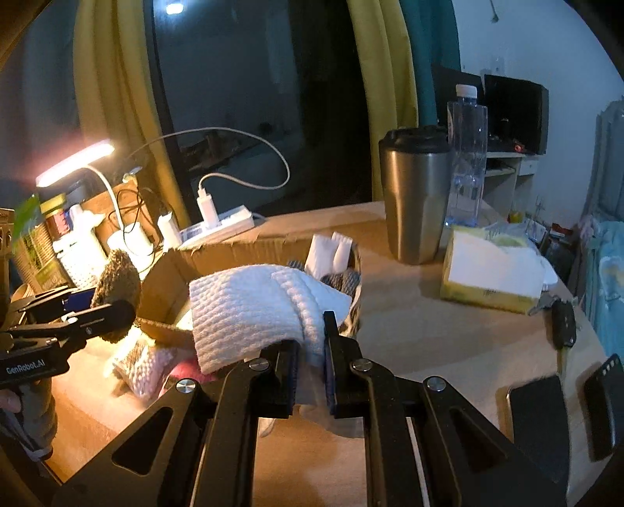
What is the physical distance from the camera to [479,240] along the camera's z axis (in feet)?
0.71

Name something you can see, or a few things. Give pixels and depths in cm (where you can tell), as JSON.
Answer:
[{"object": "steel tumbler", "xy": [415, 195], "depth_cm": 24.2}, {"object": "clear water bottle", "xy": [467, 155]}, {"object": "white ribbed sock", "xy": [249, 311], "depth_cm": 10.4}, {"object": "tissue pack", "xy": [495, 269], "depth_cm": 19.3}]

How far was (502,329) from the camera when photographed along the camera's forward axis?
0.19 m

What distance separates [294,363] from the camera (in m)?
0.08

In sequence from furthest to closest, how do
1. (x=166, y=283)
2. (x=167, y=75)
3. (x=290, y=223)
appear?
(x=167, y=75)
(x=290, y=223)
(x=166, y=283)

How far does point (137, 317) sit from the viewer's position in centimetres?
24.0

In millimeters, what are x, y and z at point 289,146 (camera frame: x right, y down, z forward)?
(-63, -388, 796)

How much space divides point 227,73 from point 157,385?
84.4 centimetres

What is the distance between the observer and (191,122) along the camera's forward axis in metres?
0.62

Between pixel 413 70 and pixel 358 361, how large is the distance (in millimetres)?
954

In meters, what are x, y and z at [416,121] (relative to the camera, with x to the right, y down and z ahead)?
(0.397, -0.490, 0.712)

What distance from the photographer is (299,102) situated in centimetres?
72.5

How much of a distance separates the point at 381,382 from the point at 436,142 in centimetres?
23.9

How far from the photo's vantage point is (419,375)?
0.18m

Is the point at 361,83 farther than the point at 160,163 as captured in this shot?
Yes

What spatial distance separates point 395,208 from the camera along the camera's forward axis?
273mm

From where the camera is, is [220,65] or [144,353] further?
[220,65]

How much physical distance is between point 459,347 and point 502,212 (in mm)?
1390
